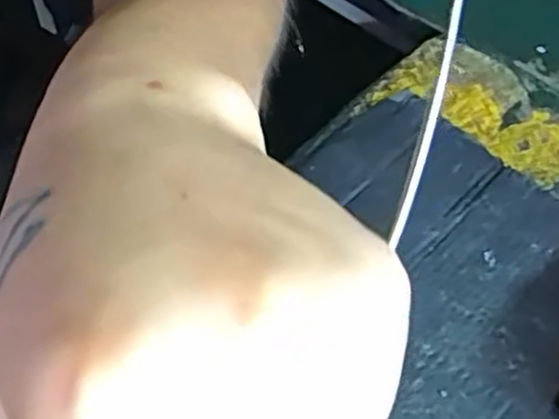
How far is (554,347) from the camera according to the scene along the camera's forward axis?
0.961ft

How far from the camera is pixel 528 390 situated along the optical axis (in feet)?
0.93

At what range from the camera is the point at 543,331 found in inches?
11.70

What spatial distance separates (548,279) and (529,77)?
0.12m

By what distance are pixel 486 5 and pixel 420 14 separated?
3.8cm

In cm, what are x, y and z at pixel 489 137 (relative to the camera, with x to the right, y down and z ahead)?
(9.8, -3.4, 35.9)

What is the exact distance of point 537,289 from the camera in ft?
1.01

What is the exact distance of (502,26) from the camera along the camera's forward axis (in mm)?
418

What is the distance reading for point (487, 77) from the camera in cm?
38.4

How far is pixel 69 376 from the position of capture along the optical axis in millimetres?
103

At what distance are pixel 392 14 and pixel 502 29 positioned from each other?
0.194 ft

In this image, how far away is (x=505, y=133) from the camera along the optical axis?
0.36 metres

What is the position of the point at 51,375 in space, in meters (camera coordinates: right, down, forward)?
(-0.033, 0.024, 0.106)

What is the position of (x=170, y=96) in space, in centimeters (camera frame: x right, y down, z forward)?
(-2.5, -2.6, 16.9)

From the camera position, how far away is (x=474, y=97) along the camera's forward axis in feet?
1.22
